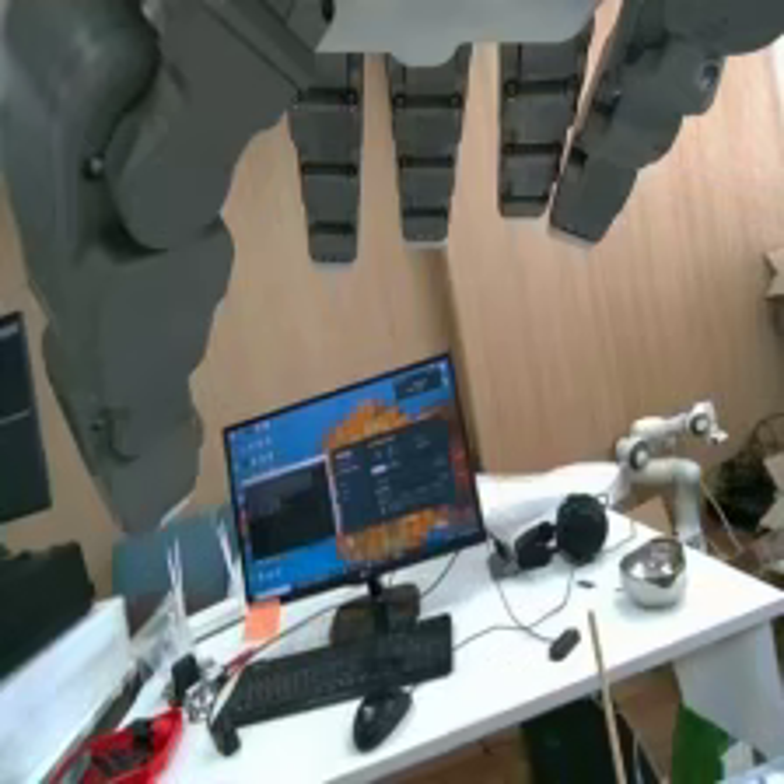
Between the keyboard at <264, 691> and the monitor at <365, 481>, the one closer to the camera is the keyboard.
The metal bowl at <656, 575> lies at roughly 0.79m from the camera.
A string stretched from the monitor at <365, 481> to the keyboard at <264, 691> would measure 0.37m.
